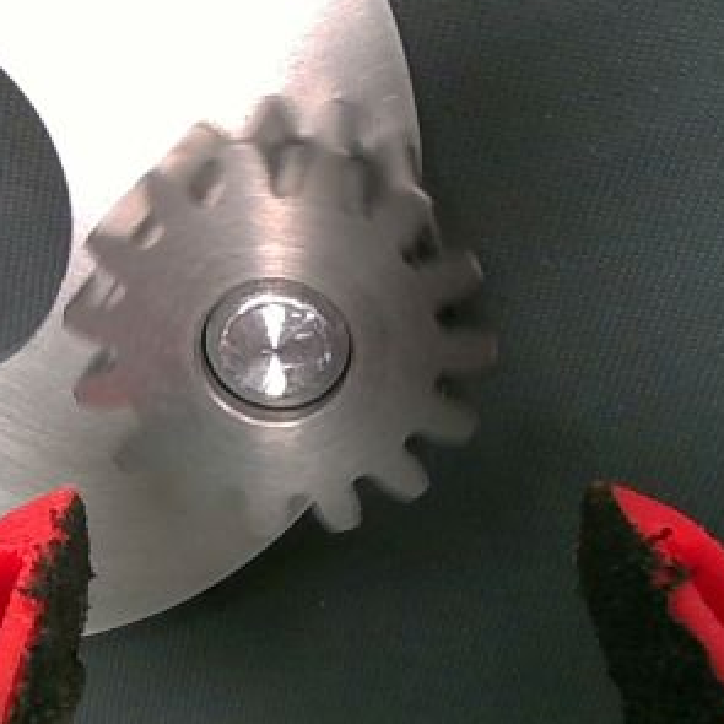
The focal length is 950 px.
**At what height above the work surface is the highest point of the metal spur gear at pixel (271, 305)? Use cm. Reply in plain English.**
Its top is 3.1 centimetres up.

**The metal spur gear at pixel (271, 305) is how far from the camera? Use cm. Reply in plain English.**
Somewhere near 9.4 centimetres.

